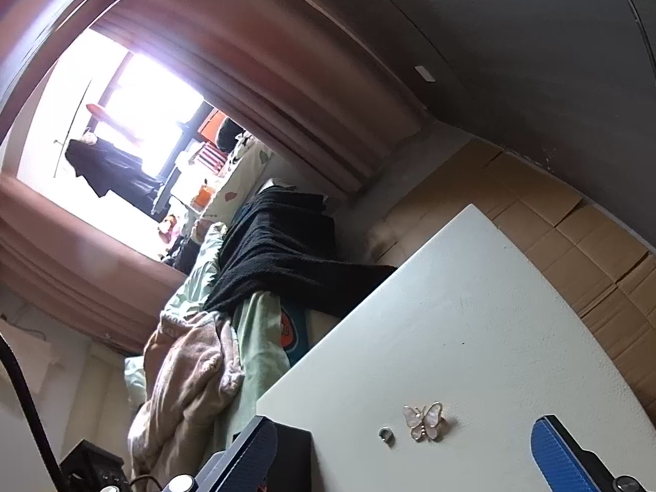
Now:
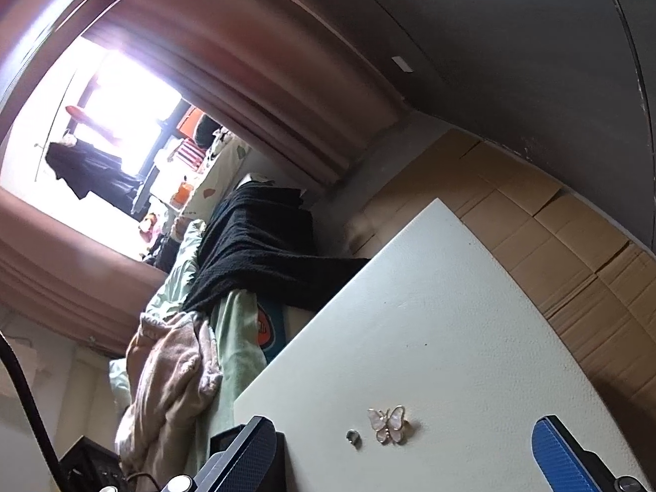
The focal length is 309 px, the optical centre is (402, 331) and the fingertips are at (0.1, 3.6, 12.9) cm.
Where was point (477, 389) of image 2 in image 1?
[515, 386]
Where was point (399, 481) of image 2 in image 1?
[433, 478]
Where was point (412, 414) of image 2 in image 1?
[449, 411]
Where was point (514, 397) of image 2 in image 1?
[551, 394]
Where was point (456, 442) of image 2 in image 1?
[493, 439]
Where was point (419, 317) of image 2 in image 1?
[455, 317]
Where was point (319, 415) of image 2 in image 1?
[350, 413]
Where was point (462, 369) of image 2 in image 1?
[500, 367]
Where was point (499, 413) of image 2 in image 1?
[536, 410]
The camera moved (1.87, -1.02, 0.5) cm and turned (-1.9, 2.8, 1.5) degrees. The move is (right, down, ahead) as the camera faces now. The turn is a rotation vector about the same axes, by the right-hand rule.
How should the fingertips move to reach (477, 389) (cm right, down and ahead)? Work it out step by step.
Same point in image 1: (515, 386)
Lens distortion: too large to triangulate
Depth by eye ≈ 20.9 cm
Right of the camera ≈ 5.3 cm
Down from the camera ≈ 4.1 cm
Offset = (right, down, depth) - fingertips = (5.3, 4.1, 20.9) - (0.1, 3.6, 12.9) = (5.2, 0.5, 8.0) cm
Is that point where the fingertips would close? no
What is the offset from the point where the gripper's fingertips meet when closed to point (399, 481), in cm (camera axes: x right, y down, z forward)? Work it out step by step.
Same point in image 1: (433, 478)
Lens distortion: too large to triangulate
Depth by eye ≈ 22.1 cm
Right of the camera ≈ -0.2 cm
Down from the camera ≈ 11.8 cm
Offset = (right, down, depth) - fingertips = (-0.2, 11.8, 22.1) - (0.1, 3.6, 12.9) = (-0.3, 8.2, 9.2) cm
Is that point where the fingertips would close? no
